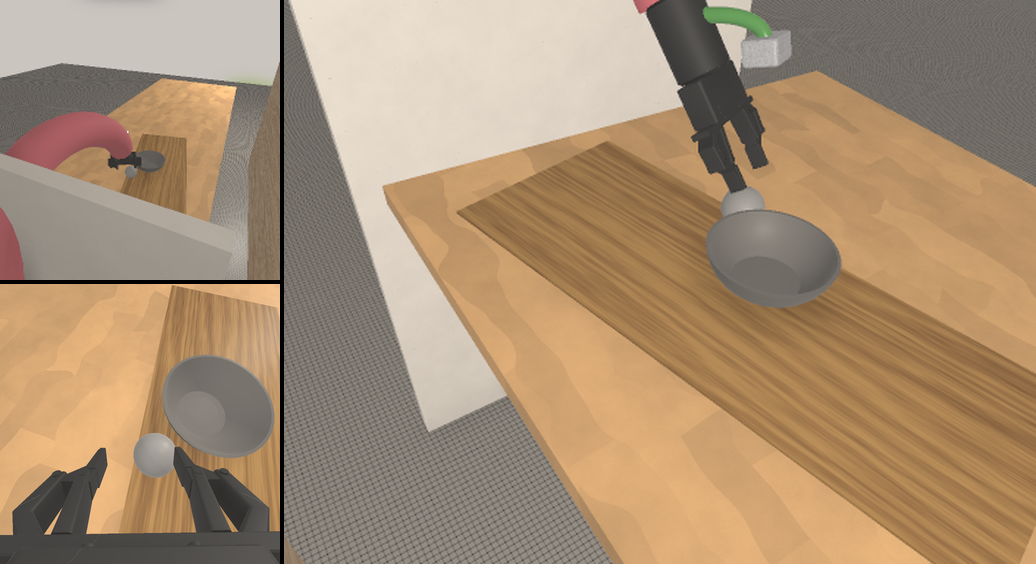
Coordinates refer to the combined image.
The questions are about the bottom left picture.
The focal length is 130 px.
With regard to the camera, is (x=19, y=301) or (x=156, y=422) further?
(x=19, y=301)

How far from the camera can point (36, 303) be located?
0.749 feet

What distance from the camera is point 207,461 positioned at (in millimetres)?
160

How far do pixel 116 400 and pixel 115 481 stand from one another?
10.4cm

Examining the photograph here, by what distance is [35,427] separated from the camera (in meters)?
0.16

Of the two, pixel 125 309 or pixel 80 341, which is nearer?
pixel 80 341

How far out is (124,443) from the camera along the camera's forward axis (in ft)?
0.54

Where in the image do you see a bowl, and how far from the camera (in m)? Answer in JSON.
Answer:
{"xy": [218, 406], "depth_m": 0.180}

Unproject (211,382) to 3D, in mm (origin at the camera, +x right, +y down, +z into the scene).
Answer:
(99, -57, 180)

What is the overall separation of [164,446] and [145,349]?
0.17 meters

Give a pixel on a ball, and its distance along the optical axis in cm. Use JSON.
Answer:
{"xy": [154, 455], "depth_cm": 11.4}

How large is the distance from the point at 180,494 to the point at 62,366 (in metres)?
0.23

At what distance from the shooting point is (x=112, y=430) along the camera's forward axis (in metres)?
0.17

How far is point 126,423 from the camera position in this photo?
17.1cm

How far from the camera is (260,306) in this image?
261 millimetres

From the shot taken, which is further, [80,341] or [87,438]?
[80,341]

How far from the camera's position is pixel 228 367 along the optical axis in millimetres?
165

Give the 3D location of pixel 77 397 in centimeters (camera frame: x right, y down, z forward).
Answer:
(-8.5, -3.6, 17.8)

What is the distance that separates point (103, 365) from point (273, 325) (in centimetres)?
32.5
